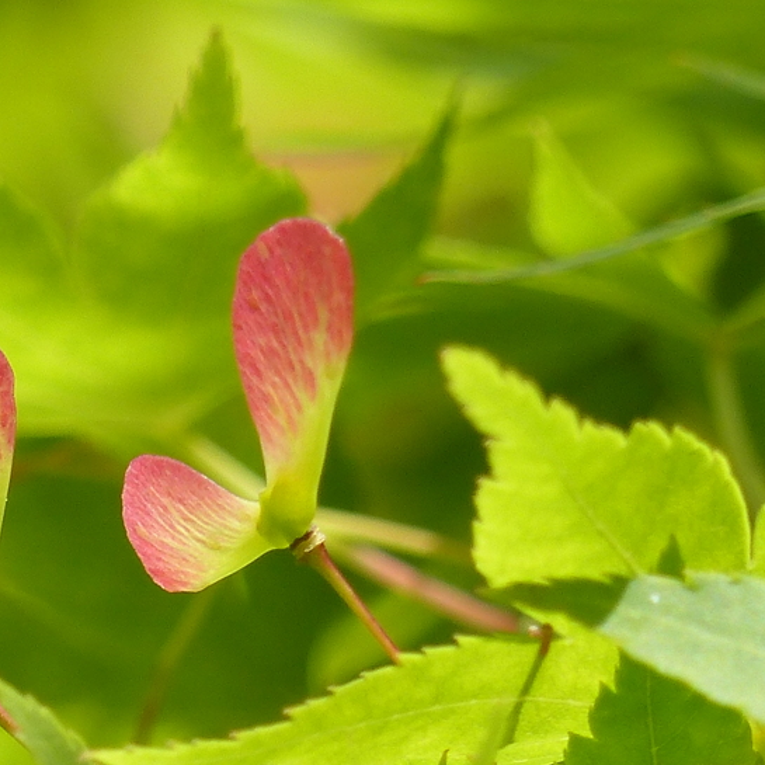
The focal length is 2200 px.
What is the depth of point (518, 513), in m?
0.100
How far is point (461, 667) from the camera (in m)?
0.096
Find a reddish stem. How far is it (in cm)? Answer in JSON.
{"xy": [431, 591], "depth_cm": 13.1}
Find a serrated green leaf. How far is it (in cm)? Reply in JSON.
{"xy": [396, 723], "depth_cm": 9.5}
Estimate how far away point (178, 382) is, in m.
0.143
